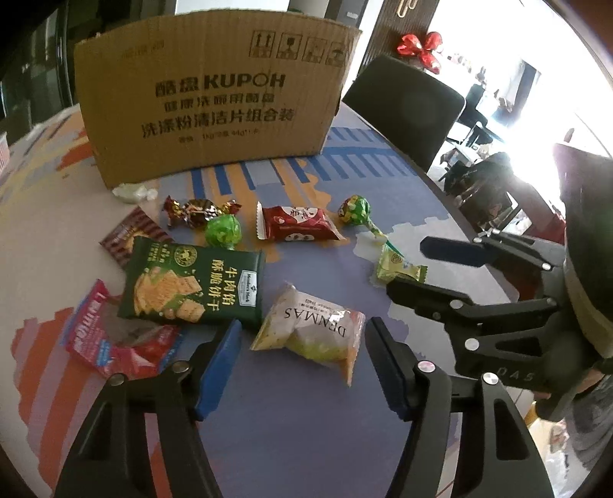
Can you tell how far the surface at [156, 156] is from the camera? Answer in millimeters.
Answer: The camera is 161 mm from the surface at [156, 156].
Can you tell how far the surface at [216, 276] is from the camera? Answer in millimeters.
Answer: The camera is 125 mm from the surface at [216, 276].
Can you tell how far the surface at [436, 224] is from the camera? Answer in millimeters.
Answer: The camera is 230 mm from the surface at [436, 224].
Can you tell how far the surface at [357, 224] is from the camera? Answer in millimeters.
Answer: The camera is 187 mm from the surface at [357, 224].
